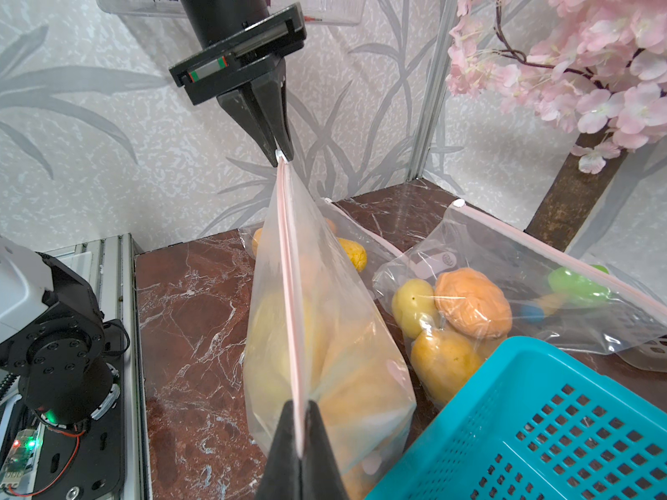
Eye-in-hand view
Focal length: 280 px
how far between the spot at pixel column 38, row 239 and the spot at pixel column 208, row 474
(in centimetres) About 49 centimetres
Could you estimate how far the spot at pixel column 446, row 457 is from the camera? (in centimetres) About 23 centimetres
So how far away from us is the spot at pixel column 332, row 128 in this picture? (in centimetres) About 64 centimetres
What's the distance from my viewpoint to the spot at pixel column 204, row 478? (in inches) About 10 inches
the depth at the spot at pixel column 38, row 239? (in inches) About 17 inches
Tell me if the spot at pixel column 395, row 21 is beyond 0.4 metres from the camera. Yes
